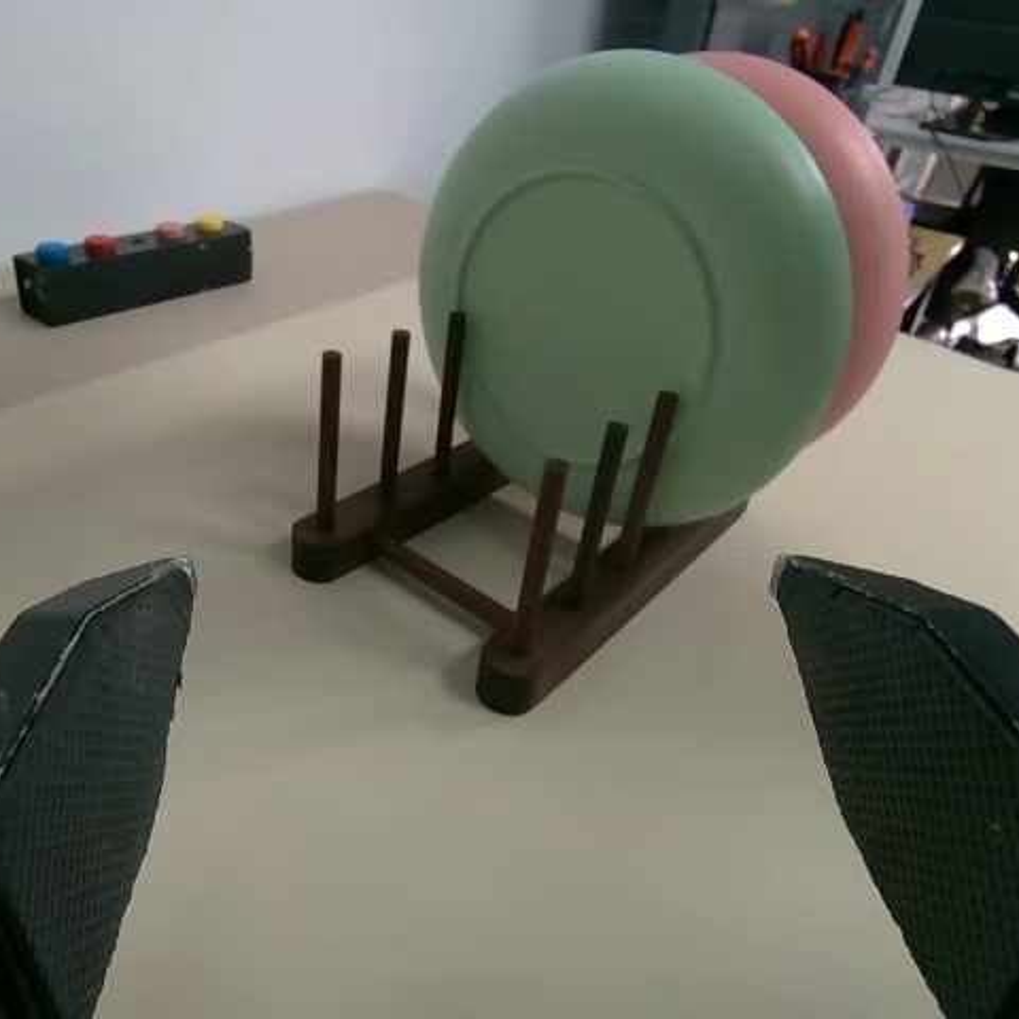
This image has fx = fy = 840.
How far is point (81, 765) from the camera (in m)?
0.070
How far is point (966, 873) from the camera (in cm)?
6.8
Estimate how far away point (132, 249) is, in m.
0.583
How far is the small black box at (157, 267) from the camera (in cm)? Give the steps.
Real size ≈ 17.2 cm
Opposite edges: (18, 289), (251, 253)
Size in the image = √((251 − 18)² + (289 − 253)²) = 236 px
Distance from the camera = focal length × real size ÷ size in the image = 840 × 17.2 ÷ 236 = 61.2 cm
